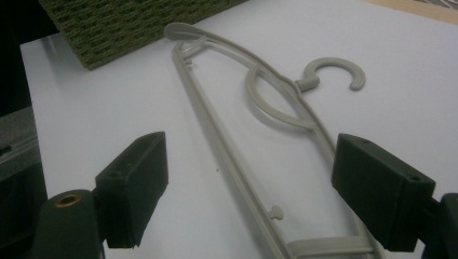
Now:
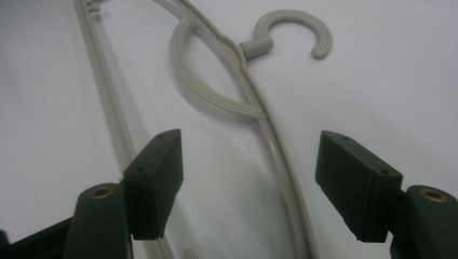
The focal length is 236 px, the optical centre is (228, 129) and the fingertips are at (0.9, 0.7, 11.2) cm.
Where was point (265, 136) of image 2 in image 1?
[320, 142]
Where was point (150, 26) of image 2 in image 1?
[228, 72]
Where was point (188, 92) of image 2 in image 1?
[259, 113]
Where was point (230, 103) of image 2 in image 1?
[292, 118]
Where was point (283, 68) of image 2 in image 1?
[328, 97]
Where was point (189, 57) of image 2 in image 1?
[258, 91]
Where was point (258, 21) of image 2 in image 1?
[307, 65]
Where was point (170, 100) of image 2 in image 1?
[246, 119]
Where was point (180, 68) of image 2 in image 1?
[254, 97]
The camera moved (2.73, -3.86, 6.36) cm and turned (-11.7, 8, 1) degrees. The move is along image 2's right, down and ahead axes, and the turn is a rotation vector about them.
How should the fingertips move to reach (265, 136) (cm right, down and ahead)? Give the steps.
Same point in image 1: (320, 142)
Lens distortion: small
With the camera's turn undone = (320, 142) rotated by (11.7, -8, -1) degrees = (284, 93)
Shift in y = 93 - 136 = -43 px
Pixels from centre = 93 - 129 = -36 px
Depth = (focal length * move down - pixels from centre * move ahead) / shift = (236 * (-3.86) - (-36) * 6.36) / (-43) = (-910.96 - (-228.96)) / (-43) = -682 / (-43) = 15.9 cm
Right of the camera = (x - centre x) * depth / focal length = (265 - 228) * 15.9 / 236 = 2.5 cm
Down from the camera = (y - centre y) * depth / focal length = (136 - 129) * 15.9 / 236 = 0.5 cm
Offset = (right, down, depth) - fingertips = (2.5, 0.5, 15.9) - (0.9, 0.7, 11.2) = (1.6, -0.2, 4.7) cm
Would closing now pinch that exact spot? no
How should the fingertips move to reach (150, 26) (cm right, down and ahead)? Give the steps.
Same point in image 1: (228, 72)
Lens distortion: small
With the camera's turn undone = (228, 72) rotated by (11.7, -8, -1) degrees = (192, 17)
Shift in x = 192 - 150 = 42 px
Pixels from centre = 192 - 228 = -36 px
Depth = (focal length * move right - pixels from centre * move ahead) / shift = (236 * 2.73 - (-36) * 6.36) / 42 = (644.28 - (-228.96)) / 42 = 873.24 / 42 = 20.8 cm
Right of the camera = (x - centre x) * depth / focal length = (150 - 228) * 20.8 / 236 = -6.9 cm
Down from the camera = (y - centre y) * depth / focal length = (26 - 129) * 20.8 / 236 = -9.1 cm
Offset = (right, down, depth) - fingertips = (-6.9, -9.1, 20.8) - (0.9, 0.7, 11.2) = (-7.8, -9.8, 9.6) cm
Would closing now pinch that exact spot? no
